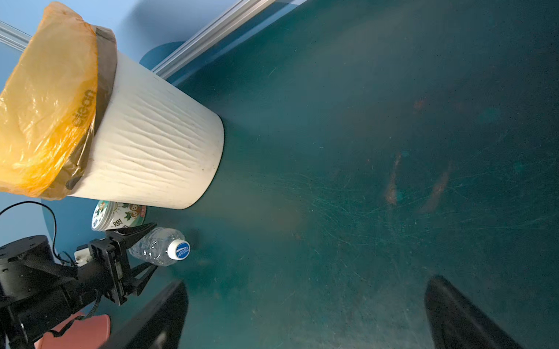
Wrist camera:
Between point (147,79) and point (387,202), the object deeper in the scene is point (147,79).
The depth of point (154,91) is 406 mm.
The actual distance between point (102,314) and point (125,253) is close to 329 mm.
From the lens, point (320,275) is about 301 mm away.
